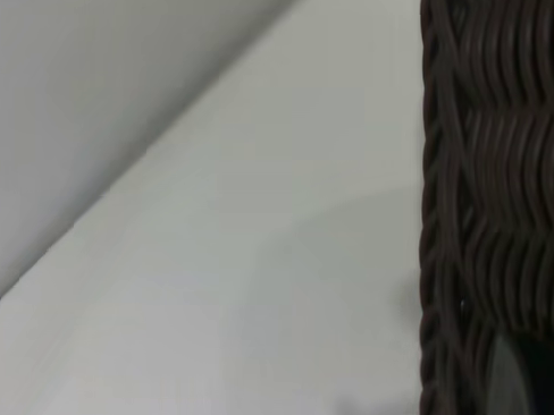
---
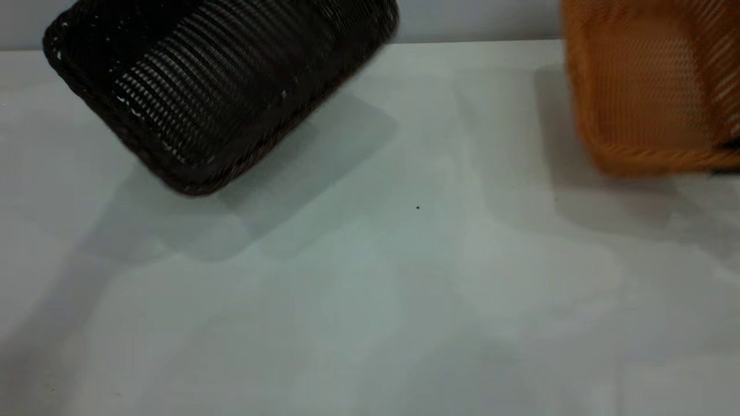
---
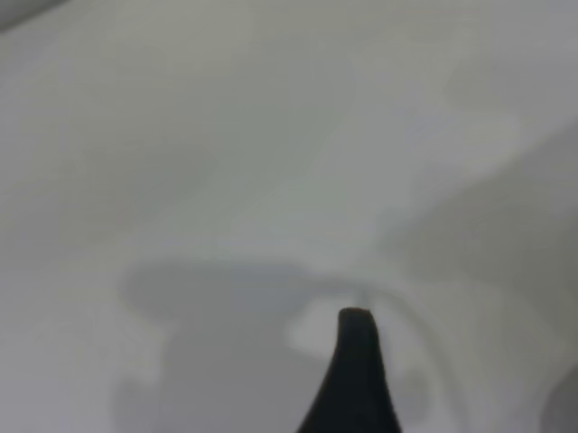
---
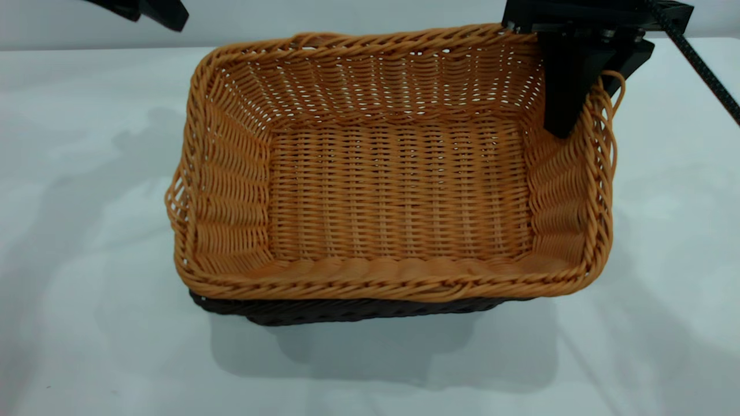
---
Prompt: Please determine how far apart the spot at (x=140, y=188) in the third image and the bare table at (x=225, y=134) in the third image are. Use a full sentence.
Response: From the spot at (x=140, y=188) in the third image to the bare table at (x=225, y=134) in the third image it is 57mm.

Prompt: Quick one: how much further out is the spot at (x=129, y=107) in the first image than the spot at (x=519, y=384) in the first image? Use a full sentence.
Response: The depth of the spot at (x=129, y=107) in the first image minus the depth of the spot at (x=519, y=384) in the first image comes out to 299mm.

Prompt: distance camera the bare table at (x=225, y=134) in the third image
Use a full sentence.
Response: The bare table at (x=225, y=134) in the third image lies at roughly 321mm from the camera.

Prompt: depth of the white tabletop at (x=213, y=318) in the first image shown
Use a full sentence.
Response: Seen from the camera, the white tabletop at (x=213, y=318) in the first image shown lies at a depth of 373mm.

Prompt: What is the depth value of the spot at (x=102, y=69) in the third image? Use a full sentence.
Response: The estimated depth of the spot at (x=102, y=69) in the third image from the camera is 323mm.

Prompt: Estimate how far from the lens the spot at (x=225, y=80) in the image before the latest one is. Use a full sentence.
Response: The spot at (x=225, y=80) in the image before the latest one lies at roughly 327mm from the camera.

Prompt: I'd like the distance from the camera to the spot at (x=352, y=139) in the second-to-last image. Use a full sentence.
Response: The z-distance from the camera to the spot at (x=352, y=139) in the second-to-last image is 326mm.

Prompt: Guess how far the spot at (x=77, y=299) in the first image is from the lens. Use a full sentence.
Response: Along the camera's viewing axis, the spot at (x=77, y=299) in the first image is 407mm out.

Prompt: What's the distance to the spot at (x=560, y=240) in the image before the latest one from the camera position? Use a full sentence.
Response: The spot at (x=560, y=240) in the image before the latest one lies at roughly 323mm from the camera.

